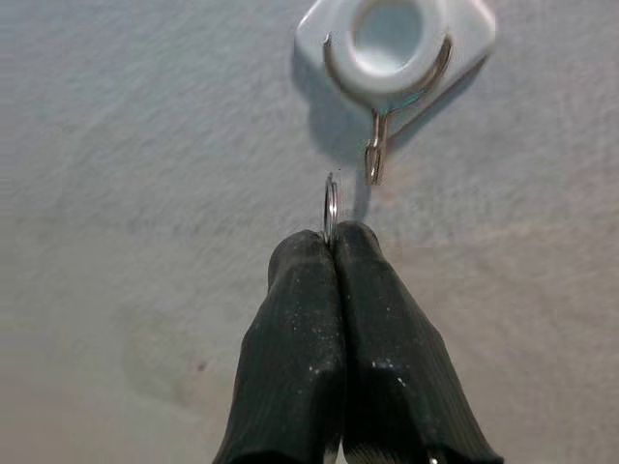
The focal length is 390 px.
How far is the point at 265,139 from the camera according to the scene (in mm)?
125

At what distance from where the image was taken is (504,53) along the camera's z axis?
0.318ft

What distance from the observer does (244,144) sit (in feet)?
0.423

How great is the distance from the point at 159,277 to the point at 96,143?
0.057m

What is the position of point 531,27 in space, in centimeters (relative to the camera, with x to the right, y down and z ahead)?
(5.4, -4.7, 9.5)

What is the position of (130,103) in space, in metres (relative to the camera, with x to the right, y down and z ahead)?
(-0.063, -0.042, 0.138)

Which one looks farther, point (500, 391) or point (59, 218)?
point (59, 218)

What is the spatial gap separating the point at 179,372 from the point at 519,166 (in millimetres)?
157

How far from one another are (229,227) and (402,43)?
82mm

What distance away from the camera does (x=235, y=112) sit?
127mm

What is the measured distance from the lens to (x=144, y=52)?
0.132m

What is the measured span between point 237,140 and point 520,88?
8.3 centimetres

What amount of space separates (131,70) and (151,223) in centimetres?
5.6

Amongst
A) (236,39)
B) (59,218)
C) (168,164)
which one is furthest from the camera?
(59,218)

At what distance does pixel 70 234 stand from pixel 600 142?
0.624ft

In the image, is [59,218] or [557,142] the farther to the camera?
[59,218]

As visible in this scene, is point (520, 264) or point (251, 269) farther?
point (251, 269)

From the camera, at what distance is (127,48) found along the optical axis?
0.133m

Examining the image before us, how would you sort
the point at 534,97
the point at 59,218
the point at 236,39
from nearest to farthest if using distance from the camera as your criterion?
the point at 534,97
the point at 236,39
the point at 59,218

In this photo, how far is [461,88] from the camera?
4.00 inches

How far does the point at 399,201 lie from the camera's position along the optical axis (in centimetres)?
11.3

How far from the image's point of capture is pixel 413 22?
3.90 inches

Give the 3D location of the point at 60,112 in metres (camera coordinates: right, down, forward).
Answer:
(-0.093, -0.042, 0.148)
